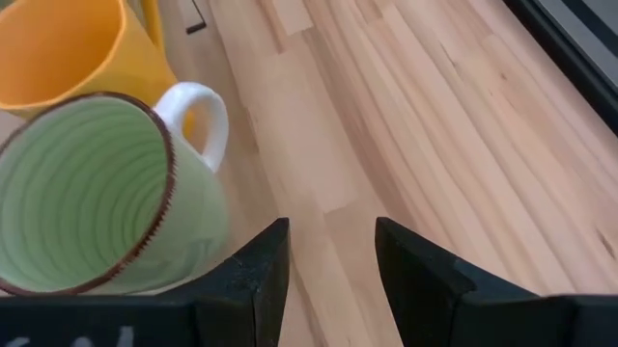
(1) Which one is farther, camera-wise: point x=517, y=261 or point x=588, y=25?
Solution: Point x=588, y=25
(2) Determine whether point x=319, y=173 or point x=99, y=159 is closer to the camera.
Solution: Point x=99, y=159
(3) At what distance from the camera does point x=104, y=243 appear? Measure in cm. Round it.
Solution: 18 centimeters
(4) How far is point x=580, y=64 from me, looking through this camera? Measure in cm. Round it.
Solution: 38 centimeters
